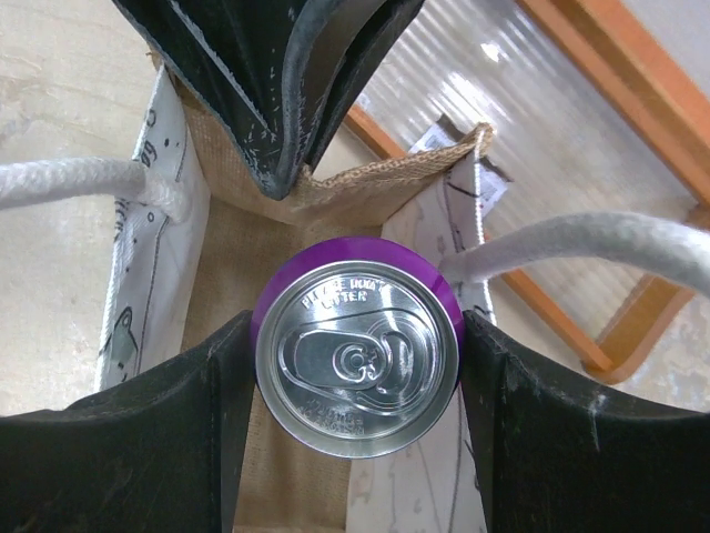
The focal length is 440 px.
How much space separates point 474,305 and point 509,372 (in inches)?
1.94

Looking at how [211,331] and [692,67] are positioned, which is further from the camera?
[692,67]

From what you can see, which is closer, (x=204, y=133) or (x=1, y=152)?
(x=204, y=133)

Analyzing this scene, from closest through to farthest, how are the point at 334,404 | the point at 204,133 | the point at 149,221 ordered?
the point at 334,404 < the point at 149,221 < the point at 204,133

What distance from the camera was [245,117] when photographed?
0.405 feet

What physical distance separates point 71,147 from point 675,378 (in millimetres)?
468

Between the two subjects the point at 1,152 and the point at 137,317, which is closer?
the point at 137,317

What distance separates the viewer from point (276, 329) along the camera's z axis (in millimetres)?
117

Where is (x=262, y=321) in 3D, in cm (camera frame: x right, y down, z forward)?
(-2.7, 1.3, 11.7)

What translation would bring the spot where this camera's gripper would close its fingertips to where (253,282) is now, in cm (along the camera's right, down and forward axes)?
(-6.9, -0.9, 13.1)

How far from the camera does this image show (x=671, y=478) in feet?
0.162

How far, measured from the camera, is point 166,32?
0.114m

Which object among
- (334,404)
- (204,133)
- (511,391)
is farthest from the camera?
(204,133)

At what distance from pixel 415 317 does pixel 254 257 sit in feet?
0.607

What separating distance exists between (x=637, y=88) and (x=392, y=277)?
135 millimetres

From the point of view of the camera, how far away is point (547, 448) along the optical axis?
0.245 feet

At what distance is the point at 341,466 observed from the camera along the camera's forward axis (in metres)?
0.284

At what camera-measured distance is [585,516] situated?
68mm

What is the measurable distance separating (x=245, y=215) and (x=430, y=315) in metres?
0.195

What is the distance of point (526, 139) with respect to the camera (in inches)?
13.01

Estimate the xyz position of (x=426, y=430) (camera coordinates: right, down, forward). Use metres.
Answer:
(0.018, 0.043, 0.119)

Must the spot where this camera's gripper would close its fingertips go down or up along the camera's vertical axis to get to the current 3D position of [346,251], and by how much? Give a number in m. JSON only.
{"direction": "up", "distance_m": 0.022}

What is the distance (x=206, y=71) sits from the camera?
121mm

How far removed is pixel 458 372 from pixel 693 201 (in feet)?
1.151

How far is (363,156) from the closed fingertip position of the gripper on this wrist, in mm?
183

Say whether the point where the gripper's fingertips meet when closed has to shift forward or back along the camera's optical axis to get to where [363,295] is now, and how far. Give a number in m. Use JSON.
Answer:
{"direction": "back", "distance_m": 0.031}

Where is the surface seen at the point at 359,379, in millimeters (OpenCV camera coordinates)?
(-1, 29, 118)
